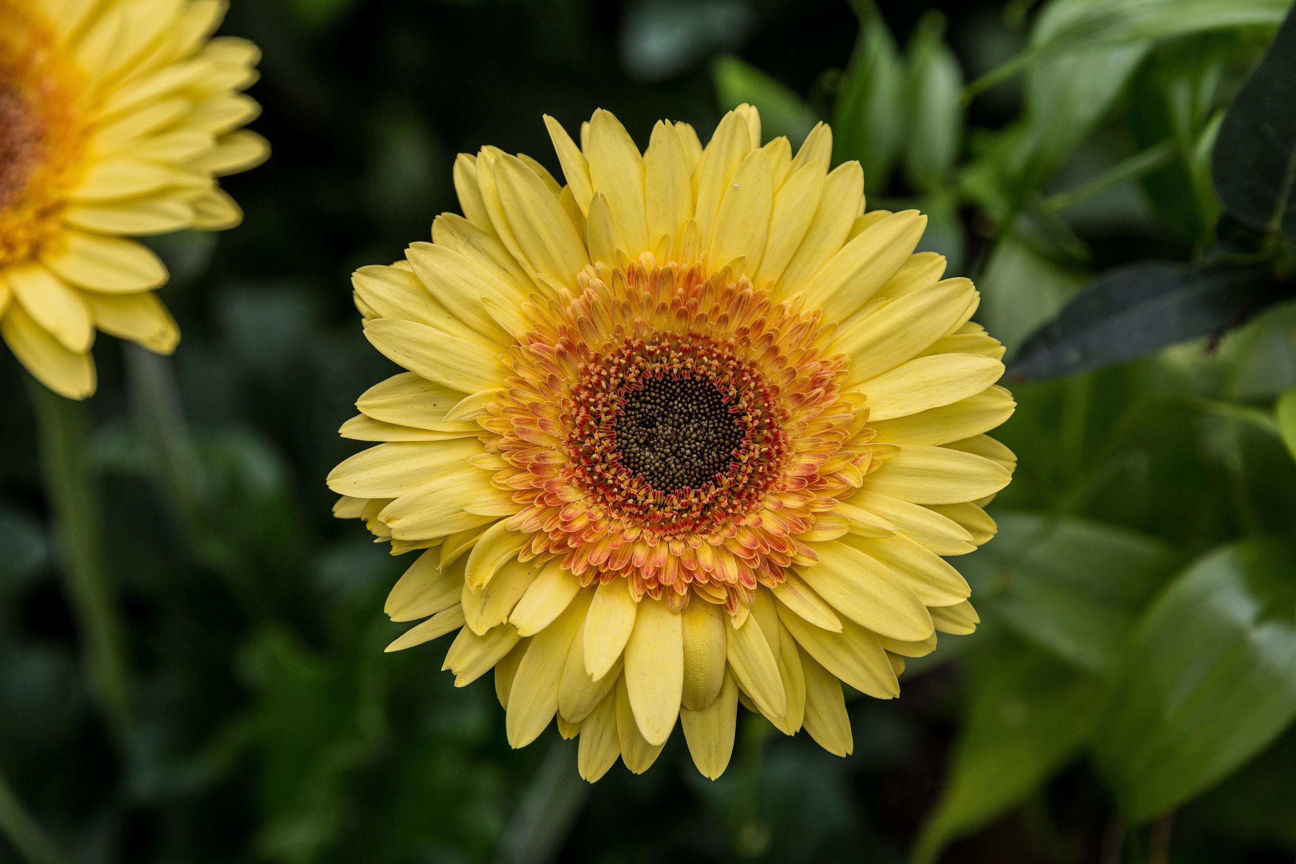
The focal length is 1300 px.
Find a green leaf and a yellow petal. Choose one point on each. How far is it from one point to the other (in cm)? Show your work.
Green leaf: pixel (1142, 316), depth ≈ 19.7 cm
Yellow petal: pixel (400, 467), depth ≈ 17.6 cm
Gap in the image plane ≈ 11.1 cm
Depth gap = 19.7 - 17.6 = 2.1 cm
Total distance = √(gap in the image plane² + depth gap²) = √(11.1² + 2.1²) = 11.3 cm
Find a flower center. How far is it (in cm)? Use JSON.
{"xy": [675, 432], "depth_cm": 21.3}
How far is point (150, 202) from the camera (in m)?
0.196
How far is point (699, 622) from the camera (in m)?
0.179
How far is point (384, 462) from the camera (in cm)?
17.5
